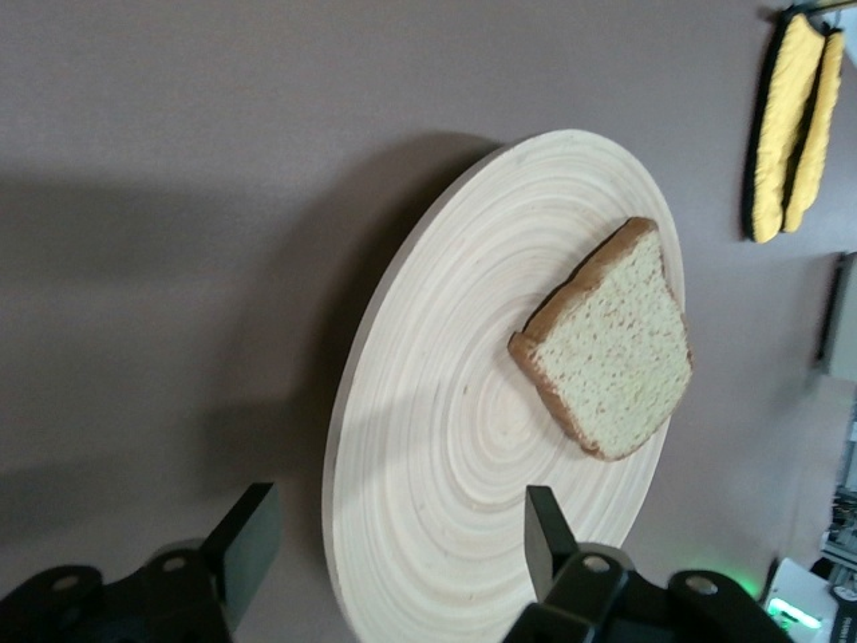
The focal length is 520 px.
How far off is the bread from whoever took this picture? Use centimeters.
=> 31.7 centimetres.
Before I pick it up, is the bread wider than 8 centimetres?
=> Yes.
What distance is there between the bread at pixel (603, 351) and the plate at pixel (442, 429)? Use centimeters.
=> 11.7 centimetres.
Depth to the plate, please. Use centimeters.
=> 26.9 centimetres.
